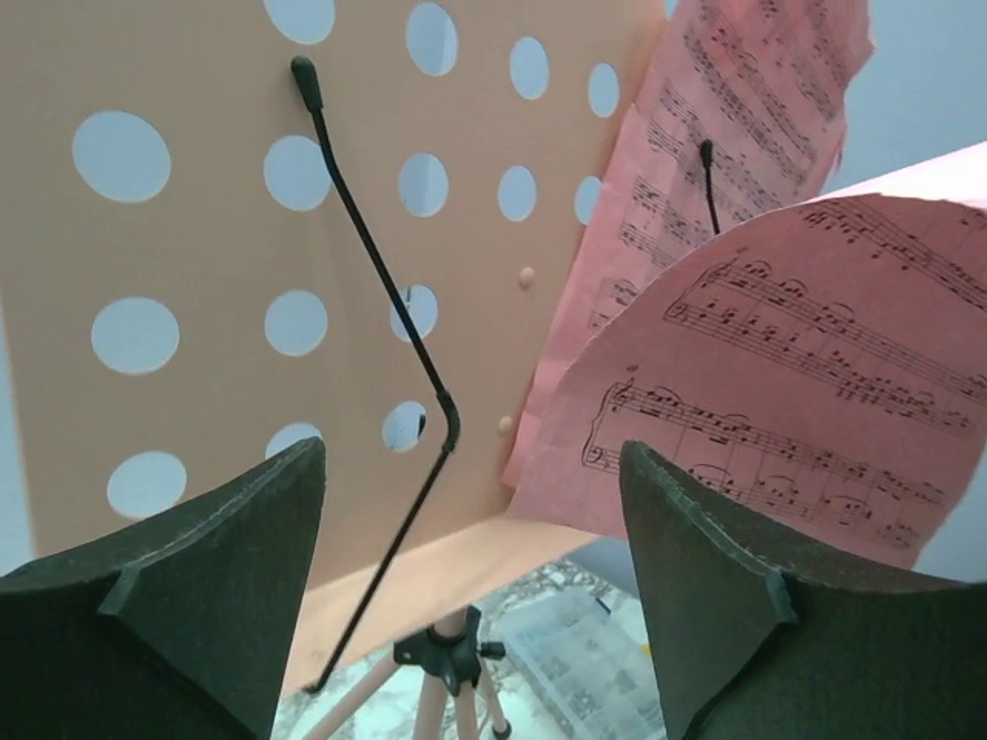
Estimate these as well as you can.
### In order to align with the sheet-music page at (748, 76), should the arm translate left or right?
right

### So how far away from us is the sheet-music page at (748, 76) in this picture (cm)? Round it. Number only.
30

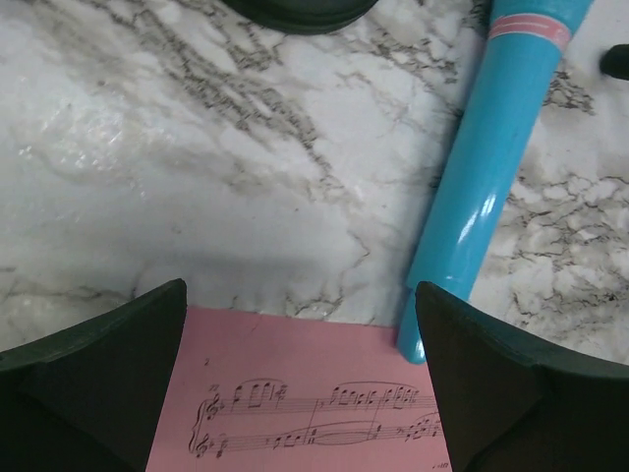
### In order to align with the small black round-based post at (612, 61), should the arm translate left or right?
right

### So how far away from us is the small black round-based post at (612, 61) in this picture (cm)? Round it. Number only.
24

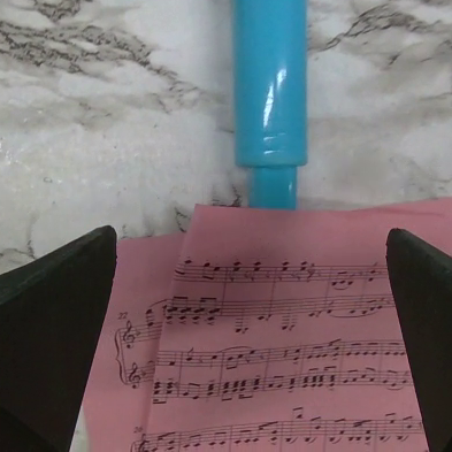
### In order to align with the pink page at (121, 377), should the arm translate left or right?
left

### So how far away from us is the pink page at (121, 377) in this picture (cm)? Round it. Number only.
20

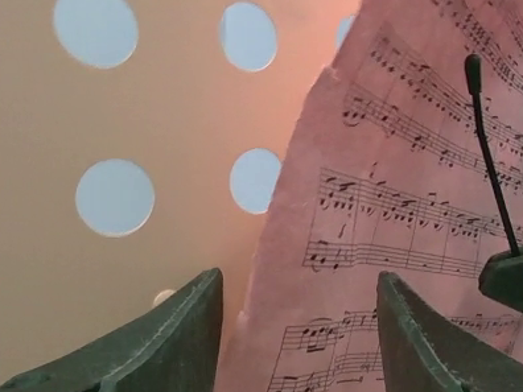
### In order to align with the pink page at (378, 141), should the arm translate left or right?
right

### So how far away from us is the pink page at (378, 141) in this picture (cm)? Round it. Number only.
16

